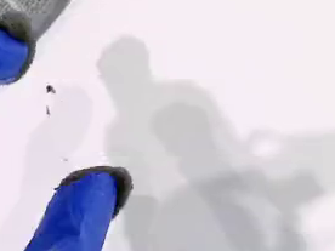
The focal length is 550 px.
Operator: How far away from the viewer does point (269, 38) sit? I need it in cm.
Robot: The camera is 16 centimetres from point (269, 38).
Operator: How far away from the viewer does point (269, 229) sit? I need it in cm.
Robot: The camera is 17 centimetres from point (269, 229).
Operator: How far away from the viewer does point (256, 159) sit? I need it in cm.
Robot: The camera is 17 centimetres from point (256, 159).
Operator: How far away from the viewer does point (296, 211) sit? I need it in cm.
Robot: The camera is 17 centimetres from point (296, 211).
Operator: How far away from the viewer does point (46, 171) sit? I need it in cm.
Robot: The camera is 20 centimetres from point (46, 171).
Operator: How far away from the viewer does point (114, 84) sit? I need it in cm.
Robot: The camera is 18 centimetres from point (114, 84).
